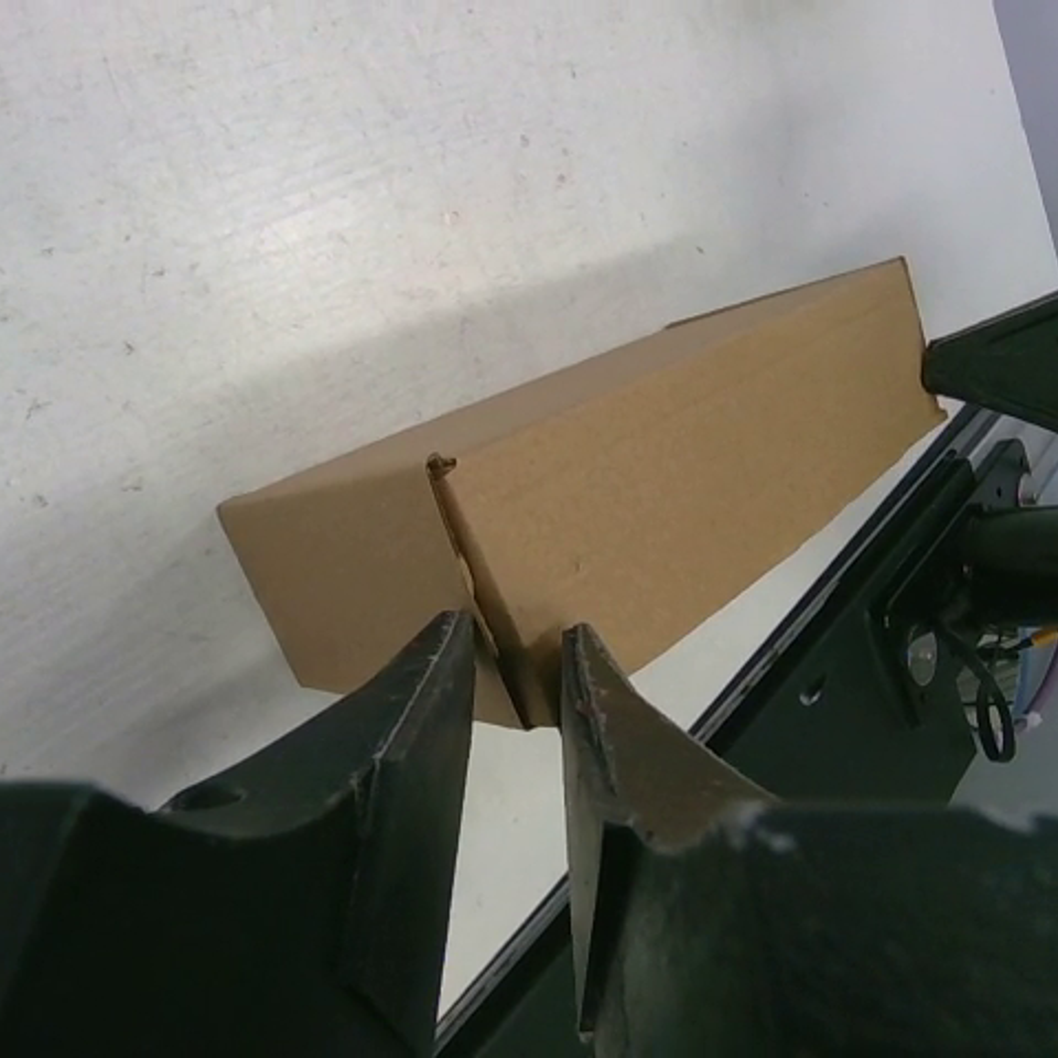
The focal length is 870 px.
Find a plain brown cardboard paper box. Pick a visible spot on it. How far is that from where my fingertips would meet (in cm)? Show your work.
Where the fingertips would meet: pixel (512, 638), depth ≈ 14.9 cm
Plain brown cardboard paper box: pixel (622, 490), depth ≈ 16.2 cm
Ahead = object depth - fingertip depth = 16.2 - 14.9 = 1.3 cm
Right of the fingertips ≈ 2.0 cm
Down from the fingertips ≈ -2.6 cm
Total distance = √(ahead² + right² + down²) = √(1.3² + 2.0² + (-2.6)²) = 3.5 cm
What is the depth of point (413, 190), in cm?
24.7
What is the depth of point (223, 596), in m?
0.206
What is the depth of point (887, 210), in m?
0.429
